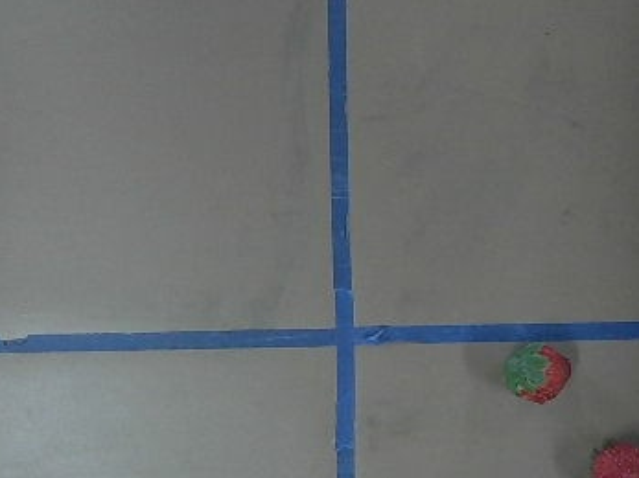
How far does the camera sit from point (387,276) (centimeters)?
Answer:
It's 46.4 centimeters away.
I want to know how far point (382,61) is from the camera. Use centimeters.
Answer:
Maybe 46.9 centimeters.
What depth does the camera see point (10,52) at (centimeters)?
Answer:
It's 47.3 centimeters away.
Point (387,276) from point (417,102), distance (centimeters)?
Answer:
Around 9.6 centimeters, point to point.
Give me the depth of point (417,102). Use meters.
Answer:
0.468 meters, roughly.
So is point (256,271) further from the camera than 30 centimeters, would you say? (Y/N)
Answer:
Y
